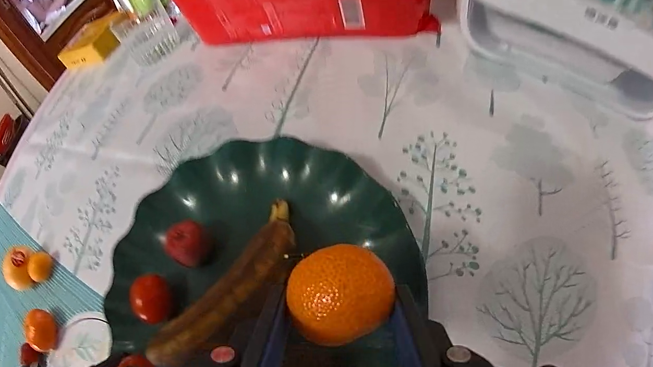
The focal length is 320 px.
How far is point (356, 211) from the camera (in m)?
0.209
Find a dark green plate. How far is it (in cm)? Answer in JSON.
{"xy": [229, 189], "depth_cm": 23.9}
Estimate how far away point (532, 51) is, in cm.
24.6
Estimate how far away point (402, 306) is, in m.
0.103
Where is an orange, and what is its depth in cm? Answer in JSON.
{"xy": [342, 290], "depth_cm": 9.9}
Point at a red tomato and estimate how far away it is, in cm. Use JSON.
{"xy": [150, 300], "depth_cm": 19.3}
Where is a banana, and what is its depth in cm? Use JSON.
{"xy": [261, 265], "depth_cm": 17.9}
